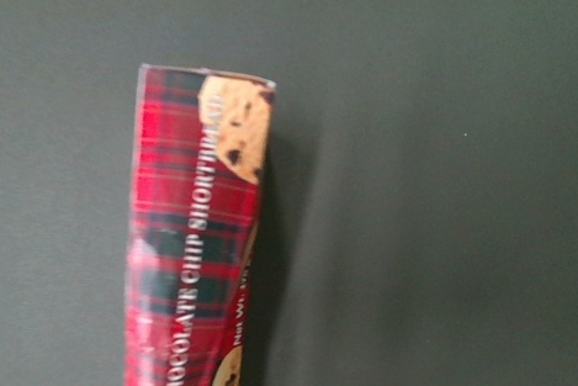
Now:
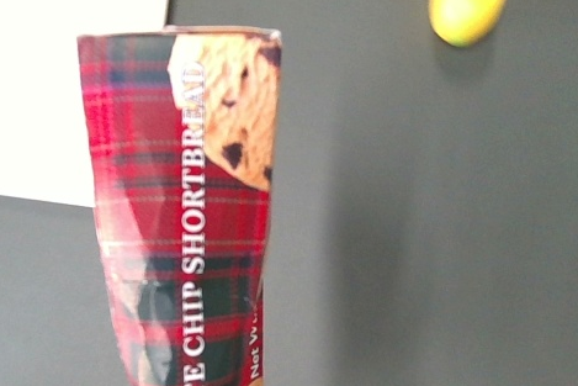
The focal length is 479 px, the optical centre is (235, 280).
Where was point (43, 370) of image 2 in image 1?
out of view
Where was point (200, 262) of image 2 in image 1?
moved
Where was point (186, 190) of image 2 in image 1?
moved
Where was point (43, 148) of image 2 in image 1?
out of view
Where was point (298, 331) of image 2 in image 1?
out of view
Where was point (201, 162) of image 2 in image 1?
moved
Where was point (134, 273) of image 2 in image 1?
moved
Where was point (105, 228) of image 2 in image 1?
moved
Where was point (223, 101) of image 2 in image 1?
moved
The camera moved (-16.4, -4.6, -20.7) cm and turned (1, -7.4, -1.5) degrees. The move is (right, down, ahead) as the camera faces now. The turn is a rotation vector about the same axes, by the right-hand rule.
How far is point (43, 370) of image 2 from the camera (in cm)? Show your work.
Match in image 1: out of view, so can't triangulate
Estimated depth ≈ 47.7 cm
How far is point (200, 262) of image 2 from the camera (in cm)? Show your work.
Match in image 1: it moved, so can't triangulate
Estimated depth ≈ 10.0 cm
